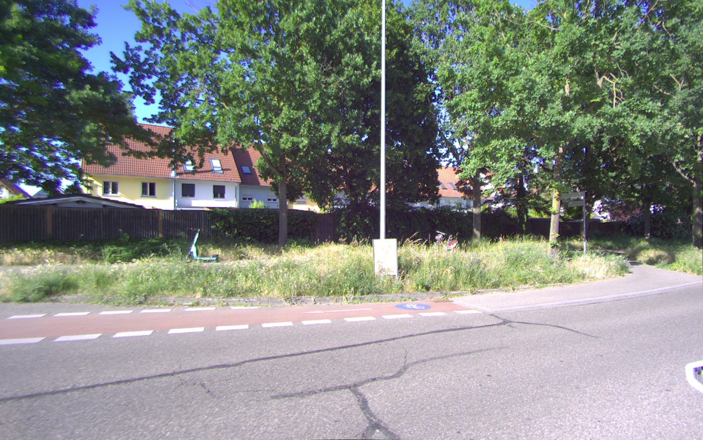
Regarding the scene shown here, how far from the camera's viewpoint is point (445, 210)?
25.0 metres

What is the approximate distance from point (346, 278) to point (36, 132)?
1860 cm

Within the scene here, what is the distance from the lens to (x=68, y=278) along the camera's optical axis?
27.4ft

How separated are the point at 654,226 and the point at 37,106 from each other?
4992 cm

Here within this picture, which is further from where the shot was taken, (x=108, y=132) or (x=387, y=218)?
(x=387, y=218)

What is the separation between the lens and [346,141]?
1424cm

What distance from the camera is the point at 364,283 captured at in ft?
27.2

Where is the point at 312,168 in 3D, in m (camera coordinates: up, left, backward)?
(3.28, 2.69, -22.94)

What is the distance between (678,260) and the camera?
1403 cm

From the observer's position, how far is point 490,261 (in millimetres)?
10142

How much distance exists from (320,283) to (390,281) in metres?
1.74

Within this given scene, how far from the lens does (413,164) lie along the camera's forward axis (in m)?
22.3

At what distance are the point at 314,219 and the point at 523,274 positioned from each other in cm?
1280

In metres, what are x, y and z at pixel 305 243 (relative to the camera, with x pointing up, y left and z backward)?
(-0.93, 2.29, -17.02)

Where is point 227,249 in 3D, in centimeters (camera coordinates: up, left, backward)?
(-102, 503, -1436)

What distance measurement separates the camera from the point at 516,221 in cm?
2865

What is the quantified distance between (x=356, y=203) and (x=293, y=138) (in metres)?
10.1

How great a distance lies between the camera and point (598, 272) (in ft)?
38.1

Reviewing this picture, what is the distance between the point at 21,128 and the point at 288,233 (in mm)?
14066

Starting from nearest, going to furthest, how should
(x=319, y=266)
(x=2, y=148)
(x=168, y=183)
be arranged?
1. (x=319, y=266)
2. (x=2, y=148)
3. (x=168, y=183)

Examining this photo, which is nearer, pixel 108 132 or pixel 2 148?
pixel 108 132

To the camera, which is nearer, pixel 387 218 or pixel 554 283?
pixel 554 283

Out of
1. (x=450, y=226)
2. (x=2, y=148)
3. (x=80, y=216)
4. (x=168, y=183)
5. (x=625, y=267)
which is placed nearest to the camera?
(x=625, y=267)
